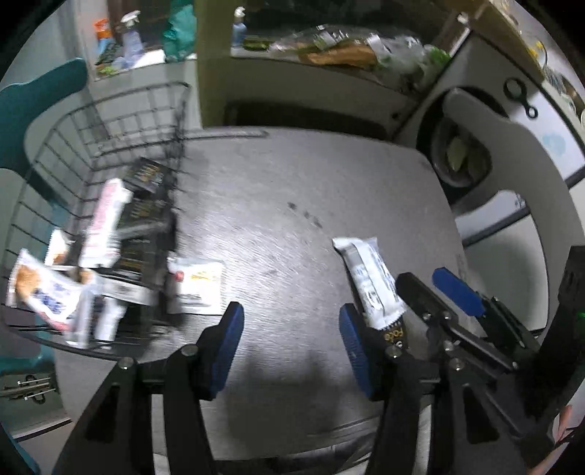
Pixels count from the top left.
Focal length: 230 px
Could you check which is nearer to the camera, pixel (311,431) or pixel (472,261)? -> Pixel (311,431)
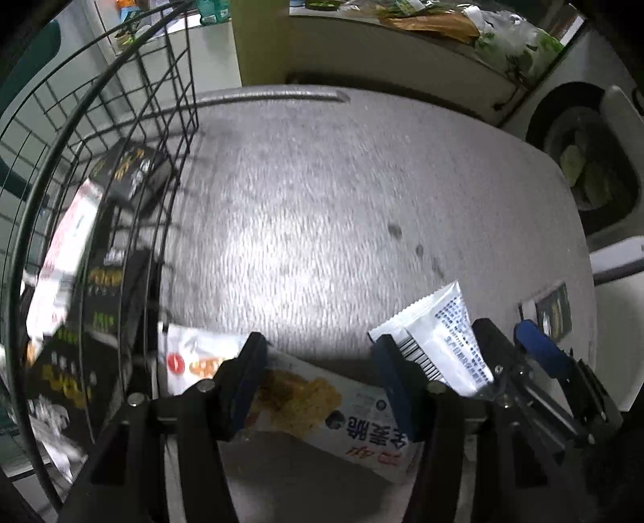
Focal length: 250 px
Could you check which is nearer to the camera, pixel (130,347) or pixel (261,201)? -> Pixel (130,347)
